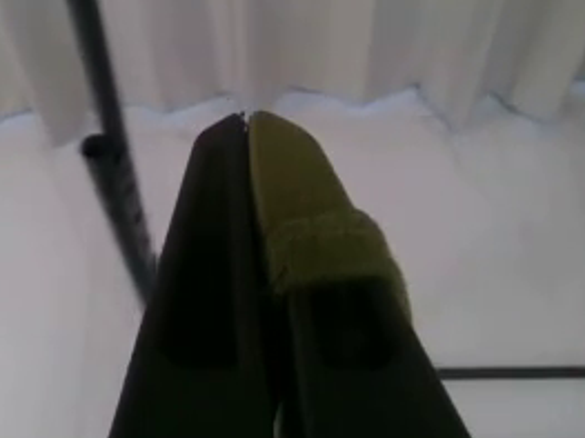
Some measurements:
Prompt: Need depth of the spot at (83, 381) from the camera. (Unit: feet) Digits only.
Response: 4.0

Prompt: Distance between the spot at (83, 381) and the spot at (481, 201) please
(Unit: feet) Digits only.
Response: 2.6

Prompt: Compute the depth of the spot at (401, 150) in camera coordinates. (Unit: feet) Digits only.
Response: 4.8

